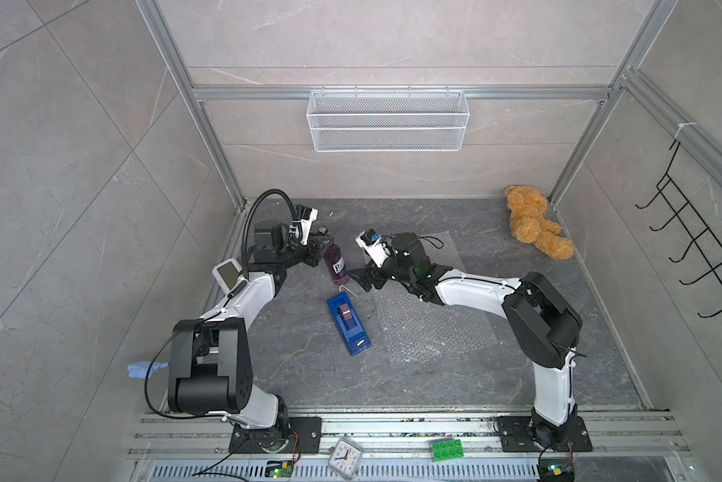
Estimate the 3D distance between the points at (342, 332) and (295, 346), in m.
0.138
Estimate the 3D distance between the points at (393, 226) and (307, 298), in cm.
38.4
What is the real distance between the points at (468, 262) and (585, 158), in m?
0.529
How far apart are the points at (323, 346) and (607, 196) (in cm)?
95.0
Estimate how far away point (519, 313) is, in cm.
50.8
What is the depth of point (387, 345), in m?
0.877
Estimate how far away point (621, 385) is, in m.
0.826
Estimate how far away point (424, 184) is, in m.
1.216
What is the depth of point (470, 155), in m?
1.118
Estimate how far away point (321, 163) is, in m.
1.145
